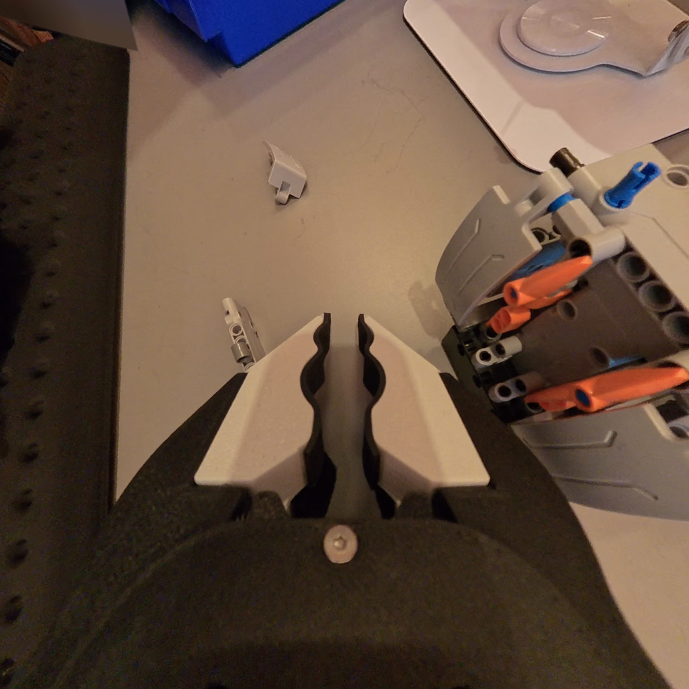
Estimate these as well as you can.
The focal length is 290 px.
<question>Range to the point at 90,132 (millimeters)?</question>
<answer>I'd estimate 219mm.</answer>
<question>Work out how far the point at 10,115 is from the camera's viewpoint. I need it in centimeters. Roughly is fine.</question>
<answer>It's 23cm away.</answer>
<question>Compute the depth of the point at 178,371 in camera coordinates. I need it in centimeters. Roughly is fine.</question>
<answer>17cm, roughly.</answer>
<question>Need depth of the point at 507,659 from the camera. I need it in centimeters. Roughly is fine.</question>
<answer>The depth is 4cm.</answer>
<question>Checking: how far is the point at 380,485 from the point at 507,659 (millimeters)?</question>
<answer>Approximately 39mm.</answer>
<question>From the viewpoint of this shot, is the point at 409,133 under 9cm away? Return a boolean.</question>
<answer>false</answer>
